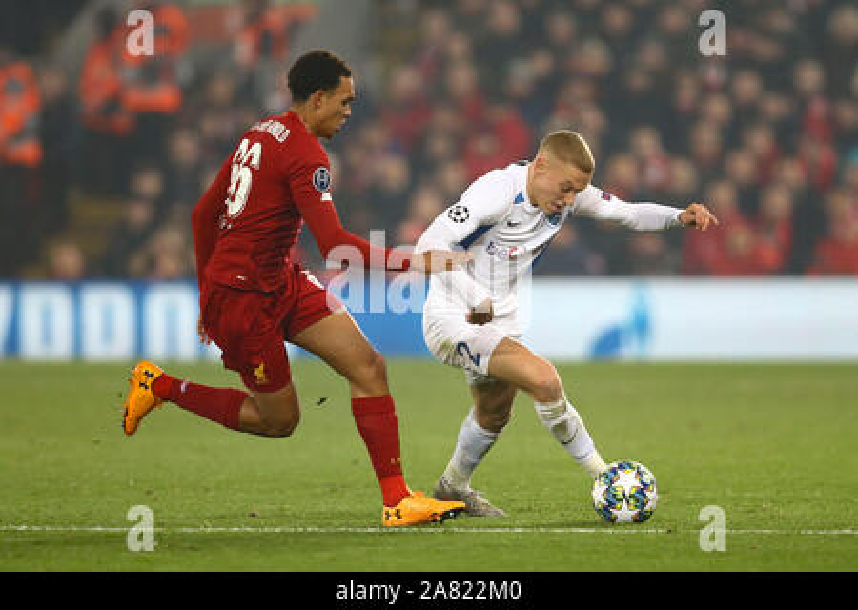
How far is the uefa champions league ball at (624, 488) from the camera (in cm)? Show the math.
Opposite edges: (590, 493), (658, 493)
Physical size ≈ 28.3 cm
Size in pixels = 658 - 590 = 68 px
Focal length ≈ 3030 px
Depth = focal length * physical size / size in pixels = 3030 * 28.3 / 68 = 1261.0 cm
